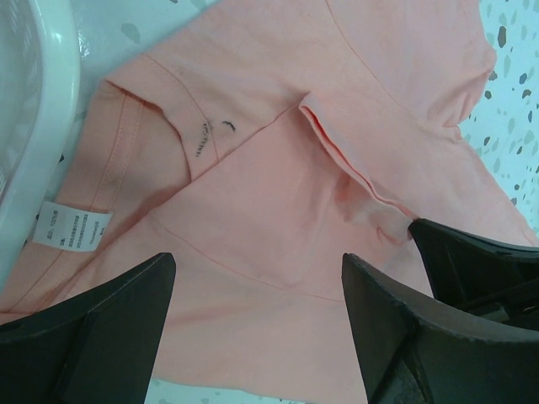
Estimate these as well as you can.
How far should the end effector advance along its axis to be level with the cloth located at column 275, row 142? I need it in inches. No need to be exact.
Approximately 5 inches.
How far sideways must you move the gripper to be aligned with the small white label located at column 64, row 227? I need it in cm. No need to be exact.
11 centimeters left.
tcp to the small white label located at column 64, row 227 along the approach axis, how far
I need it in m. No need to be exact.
Approximately 0.03 meters.
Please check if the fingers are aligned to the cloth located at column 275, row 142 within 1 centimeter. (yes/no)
No.
